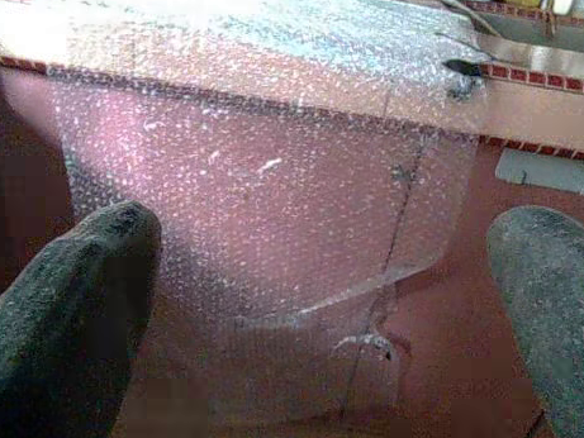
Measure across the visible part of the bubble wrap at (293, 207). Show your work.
Real span ≈ 46.8 cm
Edges: (67, 163), (448, 238)
Span in pixels = √((448 - 67)² + (238 - 163)²) = 388 px
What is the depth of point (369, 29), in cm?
53.7
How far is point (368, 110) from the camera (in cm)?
54.6
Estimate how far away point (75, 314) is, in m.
0.065
